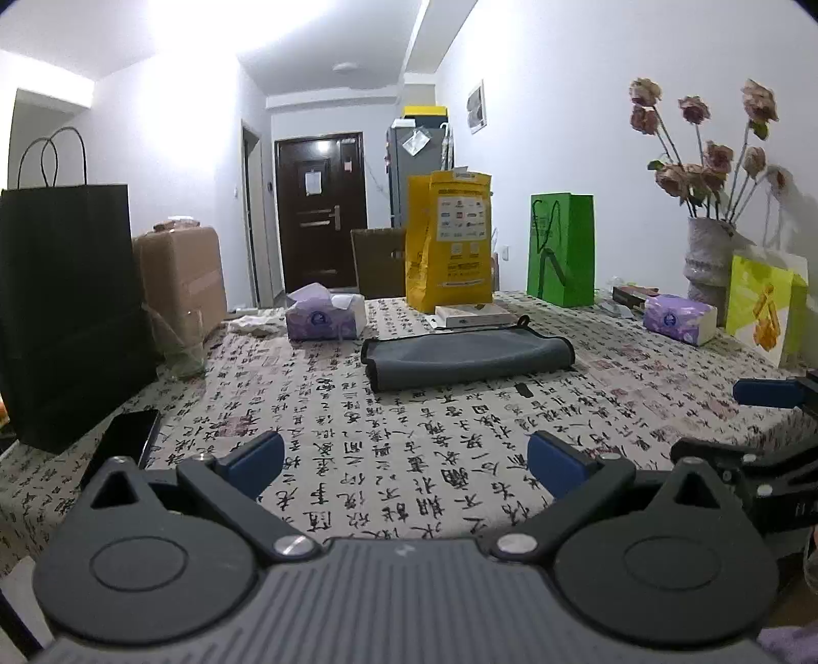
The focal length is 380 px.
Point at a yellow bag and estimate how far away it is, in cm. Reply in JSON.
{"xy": [450, 204], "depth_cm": 73.7}
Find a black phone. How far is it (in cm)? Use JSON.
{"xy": [132, 434], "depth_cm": 34.5}
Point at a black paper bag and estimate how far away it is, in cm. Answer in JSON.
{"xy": [86, 314], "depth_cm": 36.7}
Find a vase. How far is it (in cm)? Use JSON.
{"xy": [708, 259], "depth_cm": 61.2}
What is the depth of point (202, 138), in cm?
237.2
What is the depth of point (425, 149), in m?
3.05
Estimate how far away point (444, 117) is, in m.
3.04
